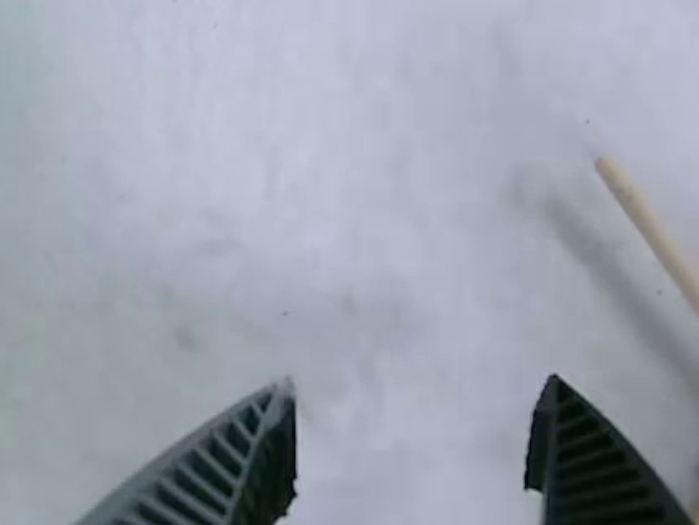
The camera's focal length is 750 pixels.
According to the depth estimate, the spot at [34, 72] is 163 mm from the camera.
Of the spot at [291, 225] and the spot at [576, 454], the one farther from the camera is the spot at [291, 225].
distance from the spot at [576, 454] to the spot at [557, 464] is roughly 4 mm
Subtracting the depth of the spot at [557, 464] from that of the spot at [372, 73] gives 48 mm.
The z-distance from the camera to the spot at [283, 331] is 159 mm.
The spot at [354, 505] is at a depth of 157 mm.
